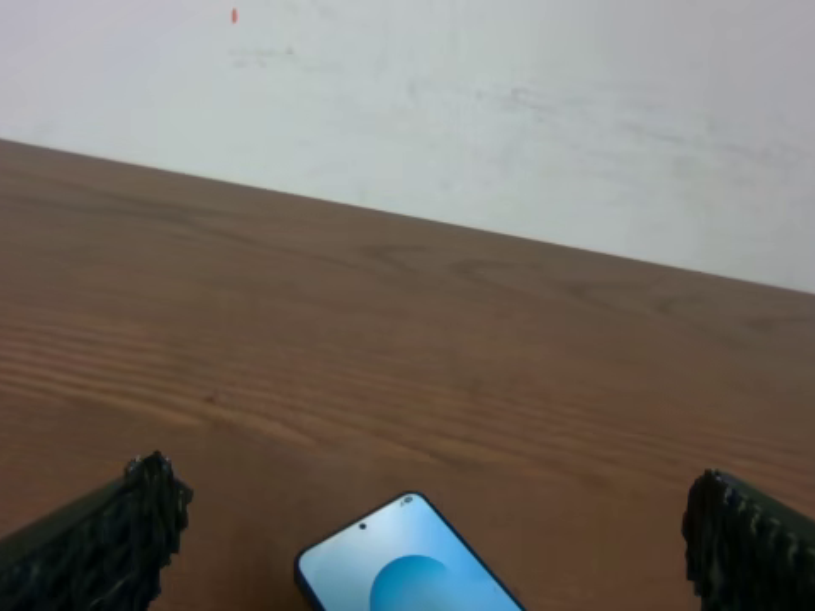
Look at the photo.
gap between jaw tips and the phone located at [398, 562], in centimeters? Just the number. 18.1
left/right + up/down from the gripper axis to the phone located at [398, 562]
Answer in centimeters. left 1.6, then down 14.6
